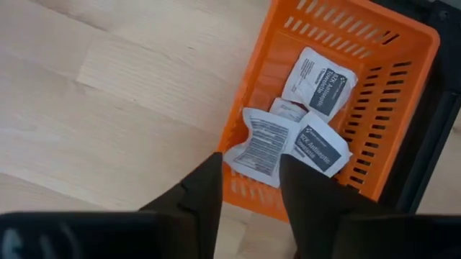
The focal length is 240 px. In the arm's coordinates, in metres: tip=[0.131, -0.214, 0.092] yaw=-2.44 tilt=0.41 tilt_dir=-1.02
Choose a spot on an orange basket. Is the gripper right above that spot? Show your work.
Orange basket: at (377, 42)
Spot straight below the gripper: (238, 158)
Error right in the picture: about 0.102 m
Error up in the picture: about 0.087 m
Picture right, in the arm's axes = (cos(yaw), sin(yaw)) = (cos(-2.44), sin(-2.44)) = (-0.764, -0.645)
Picture up, in the arm's axes = (-sin(yaw), cos(yaw)) = (0.645, -0.764)
Move = error right * picture right + error up * picture up = 0.102 * (-0.764, -0.645) + 0.087 * (0.645, -0.764) = (-0.022, -0.132) m
Target = tip + move = (0.131, -0.214) + (-0.022, -0.132) = (0.109, -0.346) m
Length of the move = sqrt((-0.022)^2 + (-0.132)^2) = 0.134 m
Lined up (within 0.02 m)? 0.134 >= 0.02, so no
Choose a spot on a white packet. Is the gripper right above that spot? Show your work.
White packet: at (320, 83)
Spot straight below the gripper: (238, 158)
Error right in the picture: about 0.069 m
Error up in the picture: about 0.062 m
Picture right, in the arm's axes = (cos(yaw), sin(yaw)) = (cos(-2.44), sin(-2.44)) = (-0.764, -0.645)
Picture up, in the arm's axes = (-sin(yaw), cos(yaw)) = (0.645, -0.764)
Move = error right * picture right + error up * picture up = 0.069 * (-0.764, -0.645) + 0.062 * (0.645, -0.764) = (-0.013, -0.092) m
Target = tip + move = (0.131, -0.214) + (-0.013, -0.092) = (0.118, -0.306) m
Length of the move = sqrt((-0.013)^2 + (-0.092)^2) = 0.093 m
Lined up (within 0.02 m)? 0.093 >= 0.02, so no
